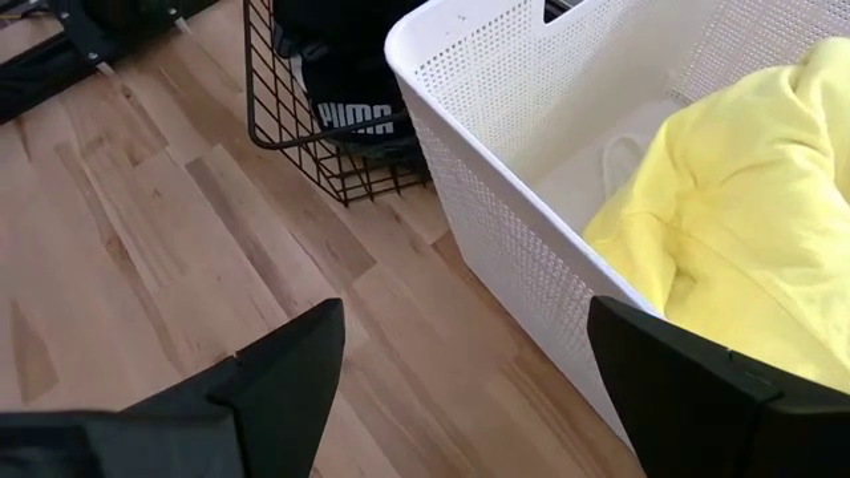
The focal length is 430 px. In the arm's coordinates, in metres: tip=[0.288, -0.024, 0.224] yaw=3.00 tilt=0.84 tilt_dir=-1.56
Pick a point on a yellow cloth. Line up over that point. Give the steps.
Yellow cloth: at (721, 230)
Going straight down, the gripper lands at: (500, 404)
Gap right in the image ≈ 0.131 m
Gap up in the image ≈ 0.078 m
Image right, in the arm's axes = (cos(yaw), sin(yaw)) = (cos(3.00), sin(3.00)) = (-0.990, 0.141)
Image up, in the arm's axes = (-sin(yaw), cos(yaw)) = (-0.141, -0.990)
Move = gap right × image right + gap up × image up = 0.131 × (-0.990, 0.141) + 0.078 × (-0.141, -0.990) = (-0.141, -0.059) m
Target = tip + move = (0.288, -0.024) + (-0.141, -0.059) = (0.147, -0.083) m
Distance to move = √((-0.141)² + (-0.059)²) = 0.153 m
Lined up to begin with (within 0.02 m)? 0.153 ≥ 0.02, so no
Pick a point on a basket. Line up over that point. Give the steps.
Basket: at (526, 86)
Going straight down, the gripper lands at: (500, 404)
Gap right in the image ≈ 0.032 m
Gap up in the image ≈ 0.176 m
Image right, in the arm's axes = (cos(yaw), sin(yaw)) = (cos(3.00), sin(3.00)) = (-0.990, 0.141)
Image up, in the arm's axes = (-sin(yaw), cos(yaw)) = (-0.141, -0.990)
Move = gap right × image right + gap up × image up = 0.032 × (-0.990, 0.141) + 0.176 × (-0.141, -0.990) = (-0.056, -0.170) m
Target = tip + move = (0.288, -0.024) + (-0.056, -0.170) = (0.232, -0.194) m
Distance to move = √((-0.056)² + (-0.170)²) = 0.179 m
Lined up to begin with (within 0.02 m)? 0.179 ≥ 0.02, so no
